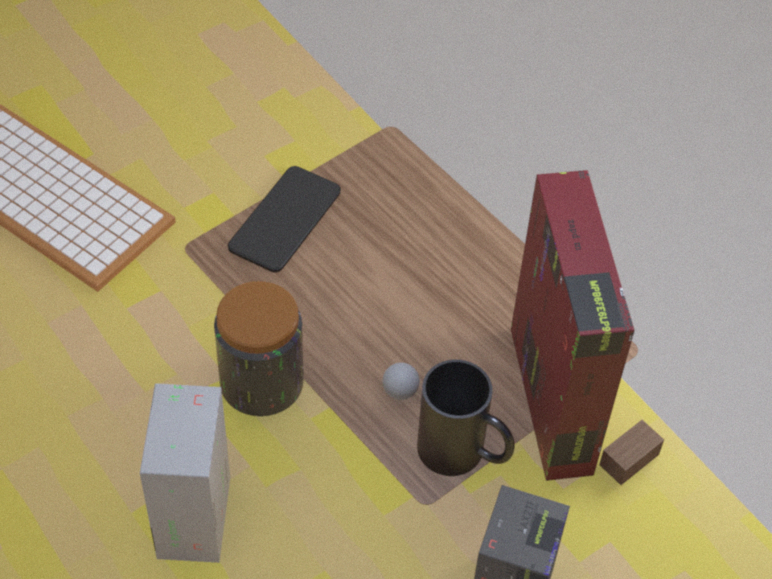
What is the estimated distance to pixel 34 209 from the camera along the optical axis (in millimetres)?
1734

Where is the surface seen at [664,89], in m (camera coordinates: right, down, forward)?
(0.511, -0.366, 2.753)

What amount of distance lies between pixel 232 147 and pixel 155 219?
0.504 ft

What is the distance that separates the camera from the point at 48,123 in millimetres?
1839

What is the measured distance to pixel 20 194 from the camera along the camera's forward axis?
68.93 inches

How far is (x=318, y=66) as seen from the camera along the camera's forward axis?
191.3 cm

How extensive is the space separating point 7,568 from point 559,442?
1.836 feet

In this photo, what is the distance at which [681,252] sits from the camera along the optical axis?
8.276 feet

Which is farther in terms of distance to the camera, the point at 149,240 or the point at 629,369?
the point at 629,369

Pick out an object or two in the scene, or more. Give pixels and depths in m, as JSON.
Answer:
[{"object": "box", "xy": [186, 472], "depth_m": 1.357}, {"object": "mug", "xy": [457, 434], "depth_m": 1.491}]

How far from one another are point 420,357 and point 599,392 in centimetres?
27.3

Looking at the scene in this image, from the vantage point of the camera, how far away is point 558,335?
1434mm

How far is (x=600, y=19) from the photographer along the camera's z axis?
2860 mm

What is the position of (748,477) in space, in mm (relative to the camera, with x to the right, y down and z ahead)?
(546, 283, 2265)

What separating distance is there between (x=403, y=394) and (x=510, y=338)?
153 millimetres

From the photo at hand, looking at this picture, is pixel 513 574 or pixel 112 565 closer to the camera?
pixel 513 574

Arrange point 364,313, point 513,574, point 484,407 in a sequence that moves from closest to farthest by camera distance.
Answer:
point 513,574
point 484,407
point 364,313

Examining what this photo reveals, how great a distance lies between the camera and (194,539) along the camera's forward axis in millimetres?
1454
